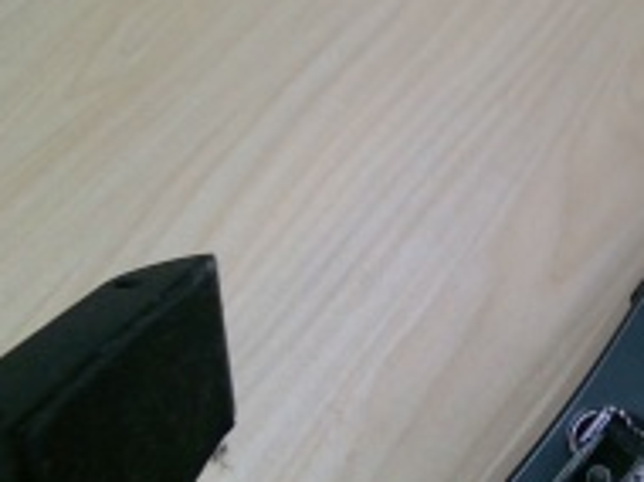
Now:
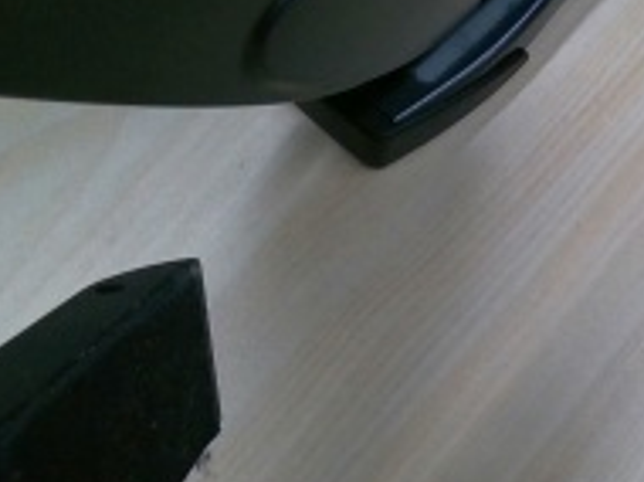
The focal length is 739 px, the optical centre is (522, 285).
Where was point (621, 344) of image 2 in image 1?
out of view
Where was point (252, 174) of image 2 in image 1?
out of view
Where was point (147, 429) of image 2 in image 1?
on the gripper
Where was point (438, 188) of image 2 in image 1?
out of view
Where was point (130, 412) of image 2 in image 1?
on the gripper
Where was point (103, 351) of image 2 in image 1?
on the gripper
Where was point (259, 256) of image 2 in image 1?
out of view
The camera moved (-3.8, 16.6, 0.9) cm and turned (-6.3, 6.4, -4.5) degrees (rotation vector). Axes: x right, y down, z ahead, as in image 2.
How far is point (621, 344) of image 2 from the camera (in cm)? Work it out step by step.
Same point in image 1: out of view, so can't triangulate
Depth ≈ 18.0 cm
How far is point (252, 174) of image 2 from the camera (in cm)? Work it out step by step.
Same point in image 1: out of view, so can't triangulate
Depth ≈ 17.9 cm
